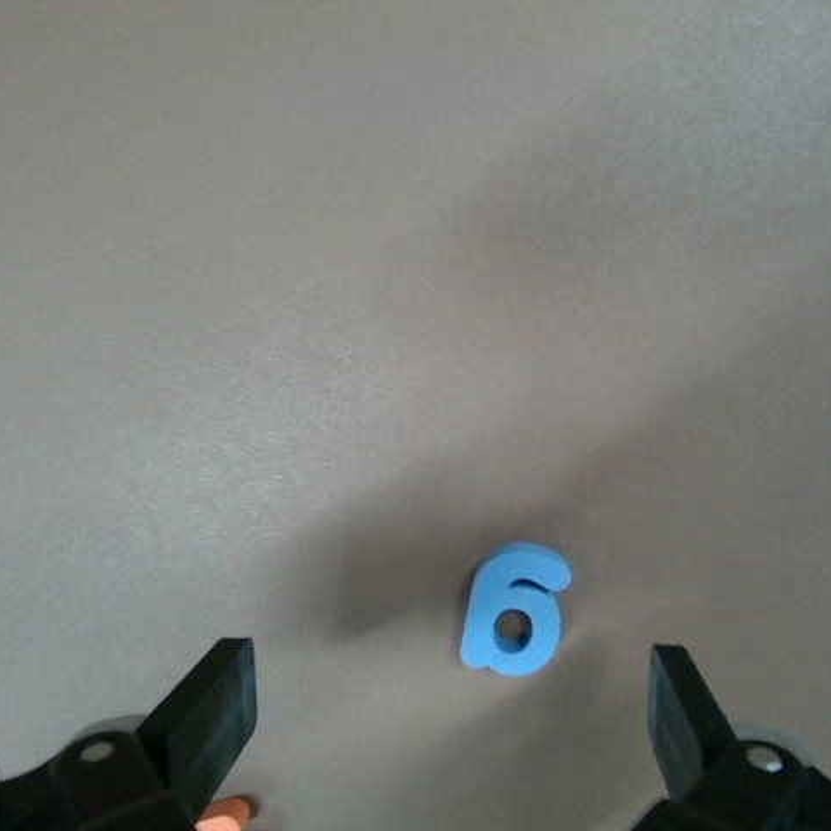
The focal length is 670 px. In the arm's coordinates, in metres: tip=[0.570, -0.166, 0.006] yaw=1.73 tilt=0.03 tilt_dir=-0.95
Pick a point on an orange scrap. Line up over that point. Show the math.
Orange scrap: pixel (229, 807)
Going straight down, the gripper lands at: (457, 653)
Offset right in the picture: about -0.063 m
Offset up in the picture: about -0.043 m
Picture right, in the arm's axes = (cos(yaw), sin(yaw)) = (cos(1.73), sin(1.73)) = (-0.159, 0.987)
Picture up, in the arm's axes = (-sin(yaw), cos(yaw)) = (-0.987, -0.159)
Move = offset right * picture right + offset up * picture up = -0.063 * (-0.159, 0.987) + (-0.043) * (-0.987, -0.159) = (0.052, -0.055) m
Goal = tip + move = (0.570, -0.166) + (0.052, -0.055) = (0.622, -0.221) m
Length of the move = sqrt(0.052^2 + (-0.055)^2) = 0.076 m
Lined up to begin with (within 0.02 m)? 0.076 >= 0.02, so no
